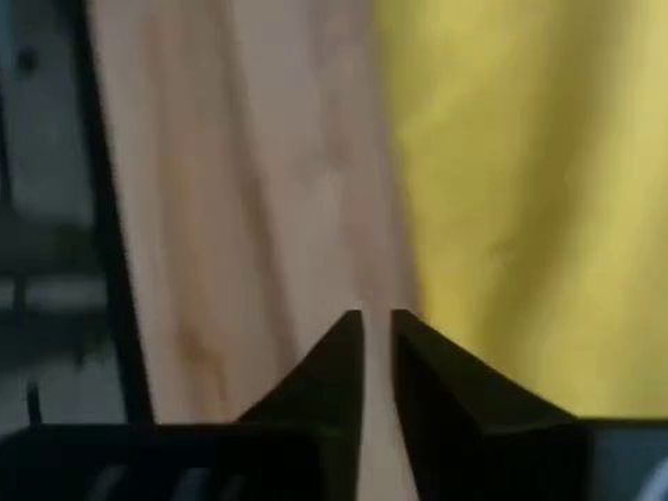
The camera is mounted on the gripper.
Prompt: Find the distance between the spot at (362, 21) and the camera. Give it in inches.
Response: 7.7 in.

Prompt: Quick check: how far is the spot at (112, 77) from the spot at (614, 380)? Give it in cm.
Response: 28.8 cm.

